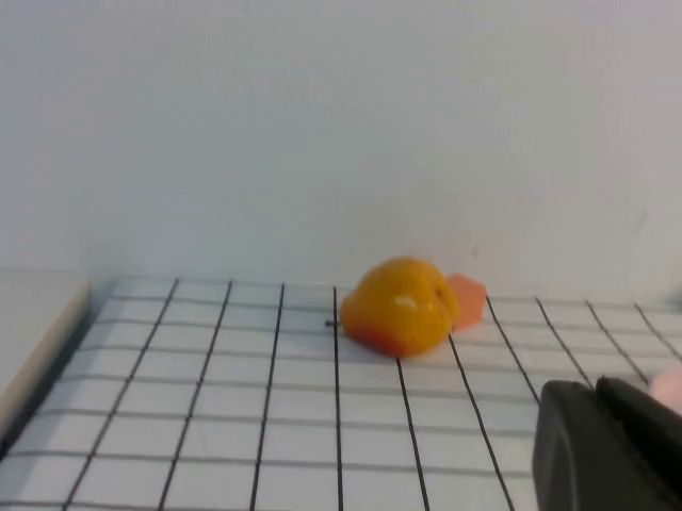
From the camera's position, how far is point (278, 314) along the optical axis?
1.851ft

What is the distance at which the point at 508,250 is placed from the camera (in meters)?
0.618

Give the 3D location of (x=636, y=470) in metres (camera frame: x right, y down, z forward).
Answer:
(0.035, 0.025, 0.079)

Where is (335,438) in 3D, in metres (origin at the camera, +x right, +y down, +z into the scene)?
(-0.005, 0.114, 0.420)

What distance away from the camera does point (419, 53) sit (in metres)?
0.529

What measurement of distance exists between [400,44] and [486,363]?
267 mm

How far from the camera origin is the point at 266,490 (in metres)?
0.372

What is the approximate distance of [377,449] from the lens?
41.3 cm

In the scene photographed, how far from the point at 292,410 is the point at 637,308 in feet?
1.264

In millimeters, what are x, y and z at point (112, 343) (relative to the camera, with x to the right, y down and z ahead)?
(-177, 62, 499)

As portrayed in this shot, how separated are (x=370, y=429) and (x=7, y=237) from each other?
0.378 metres

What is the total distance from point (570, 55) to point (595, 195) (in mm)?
131

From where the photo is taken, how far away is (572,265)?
24.76 inches

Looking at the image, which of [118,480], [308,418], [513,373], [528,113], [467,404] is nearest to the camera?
[118,480]

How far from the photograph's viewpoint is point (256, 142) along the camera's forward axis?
55.5 cm

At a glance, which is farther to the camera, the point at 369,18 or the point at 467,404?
the point at 369,18

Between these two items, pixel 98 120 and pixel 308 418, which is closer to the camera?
pixel 308 418

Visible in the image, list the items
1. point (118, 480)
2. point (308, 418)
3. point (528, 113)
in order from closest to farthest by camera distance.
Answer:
point (118, 480) < point (308, 418) < point (528, 113)

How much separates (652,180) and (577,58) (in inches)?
5.52

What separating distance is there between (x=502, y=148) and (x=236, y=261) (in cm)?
26.3

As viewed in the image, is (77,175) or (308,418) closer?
(308,418)

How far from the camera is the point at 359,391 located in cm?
47.0

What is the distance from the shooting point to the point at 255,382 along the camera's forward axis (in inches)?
18.43
